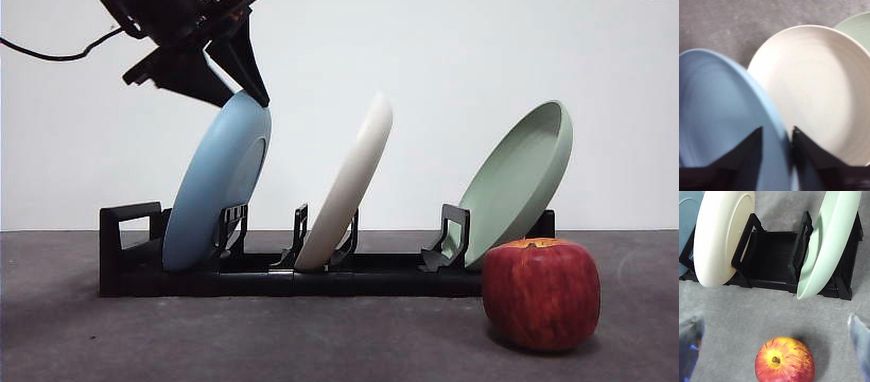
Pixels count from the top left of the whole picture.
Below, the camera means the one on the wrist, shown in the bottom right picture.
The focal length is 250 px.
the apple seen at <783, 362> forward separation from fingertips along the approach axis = 12 cm.
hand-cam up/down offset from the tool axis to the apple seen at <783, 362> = Down: 14 cm.
